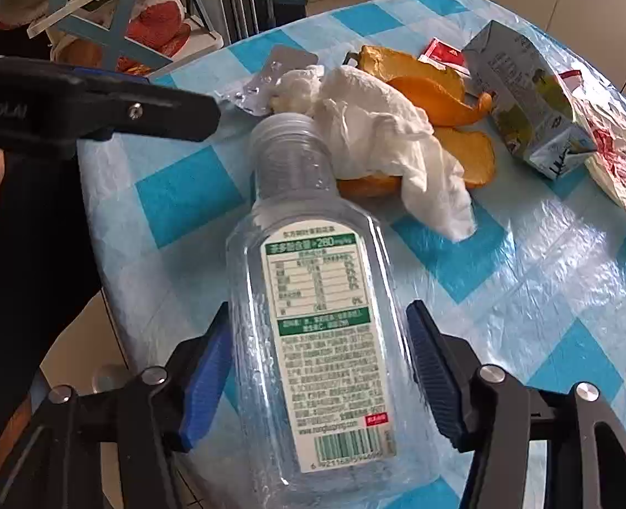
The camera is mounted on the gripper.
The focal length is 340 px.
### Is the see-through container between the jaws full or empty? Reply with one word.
Empty

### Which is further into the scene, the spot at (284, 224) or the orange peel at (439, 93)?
It's the orange peel at (439, 93).

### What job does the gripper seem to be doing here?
It seems to be picking up rubbish to clear the table.

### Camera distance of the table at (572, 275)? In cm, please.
It's 15.7 centimeters away.

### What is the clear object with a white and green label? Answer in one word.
Bottle

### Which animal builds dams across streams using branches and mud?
Beavers build dams across streams using branches and mud.

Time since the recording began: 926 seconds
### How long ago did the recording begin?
The recording began 926 seconds ago.

